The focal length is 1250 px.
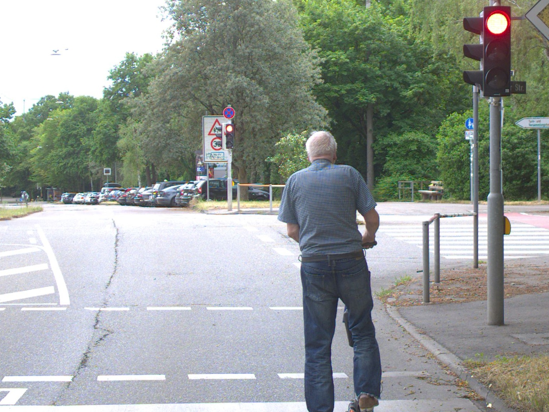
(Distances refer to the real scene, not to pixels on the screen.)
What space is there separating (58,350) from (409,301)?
213 inches

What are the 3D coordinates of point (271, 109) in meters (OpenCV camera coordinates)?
(-0.10, -3.94, 51.24)

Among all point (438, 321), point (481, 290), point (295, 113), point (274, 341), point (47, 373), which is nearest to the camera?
point (47, 373)

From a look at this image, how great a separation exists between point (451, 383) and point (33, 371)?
331 cm

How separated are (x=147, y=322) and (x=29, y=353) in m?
2.58

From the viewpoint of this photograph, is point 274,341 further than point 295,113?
No

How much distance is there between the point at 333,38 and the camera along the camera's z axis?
6144cm

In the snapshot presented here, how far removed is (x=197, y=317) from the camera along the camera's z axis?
1371 centimetres

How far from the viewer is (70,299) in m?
15.3

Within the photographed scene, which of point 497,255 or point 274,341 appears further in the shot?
point 497,255

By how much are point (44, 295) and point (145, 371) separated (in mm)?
6028

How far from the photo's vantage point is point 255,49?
5086 cm

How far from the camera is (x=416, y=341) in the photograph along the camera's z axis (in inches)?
465

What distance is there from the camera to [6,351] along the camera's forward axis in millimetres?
11020

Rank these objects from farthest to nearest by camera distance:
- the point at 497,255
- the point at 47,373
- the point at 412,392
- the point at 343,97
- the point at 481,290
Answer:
the point at 343,97 > the point at 497,255 > the point at 481,290 > the point at 47,373 > the point at 412,392

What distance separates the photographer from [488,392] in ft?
28.9

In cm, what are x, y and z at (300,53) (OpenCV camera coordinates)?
(109, -627, 5174)

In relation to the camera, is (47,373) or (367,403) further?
(47,373)

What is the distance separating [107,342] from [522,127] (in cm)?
3401

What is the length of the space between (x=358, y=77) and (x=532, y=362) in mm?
52594

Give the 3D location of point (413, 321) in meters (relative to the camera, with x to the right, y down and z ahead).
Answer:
(1.48, 1.23, 13.34)

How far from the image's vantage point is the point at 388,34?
198ft

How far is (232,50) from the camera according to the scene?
5167 centimetres
